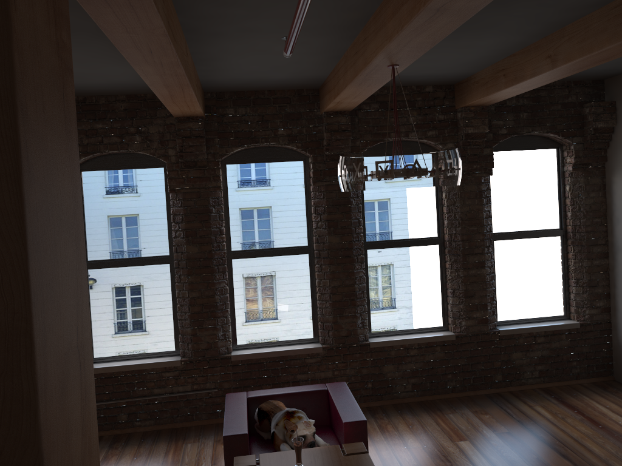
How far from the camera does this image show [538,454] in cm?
455

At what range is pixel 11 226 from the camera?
0.75 metres

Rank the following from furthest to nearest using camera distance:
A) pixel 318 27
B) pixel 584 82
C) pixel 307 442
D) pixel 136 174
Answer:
pixel 584 82, pixel 136 174, pixel 307 442, pixel 318 27

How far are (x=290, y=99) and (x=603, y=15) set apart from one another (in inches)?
117

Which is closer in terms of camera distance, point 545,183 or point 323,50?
point 323,50

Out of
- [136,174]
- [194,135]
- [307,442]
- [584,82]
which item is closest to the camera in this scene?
[307,442]

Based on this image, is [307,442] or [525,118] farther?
[525,118]

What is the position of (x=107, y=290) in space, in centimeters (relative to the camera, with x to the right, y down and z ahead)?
(-210, 85, 555)

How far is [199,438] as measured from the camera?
5197 mm

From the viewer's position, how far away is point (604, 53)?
3535 millimetres

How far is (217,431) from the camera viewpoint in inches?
211

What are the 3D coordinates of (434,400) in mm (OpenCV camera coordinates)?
(1334, 2080, 5805)

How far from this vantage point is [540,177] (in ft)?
20.2

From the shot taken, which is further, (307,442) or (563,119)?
(563,119)

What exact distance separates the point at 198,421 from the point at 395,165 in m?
3.77

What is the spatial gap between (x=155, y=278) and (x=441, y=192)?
10.6 feet

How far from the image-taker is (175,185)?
545 cm

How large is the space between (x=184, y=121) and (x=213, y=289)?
5.63 feet

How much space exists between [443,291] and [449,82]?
228 centimetres

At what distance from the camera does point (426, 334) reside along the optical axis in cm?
591

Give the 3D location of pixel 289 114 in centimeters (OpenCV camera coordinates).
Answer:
(-22, -96, 554)

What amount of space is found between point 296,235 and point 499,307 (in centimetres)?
246

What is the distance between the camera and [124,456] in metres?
4.92
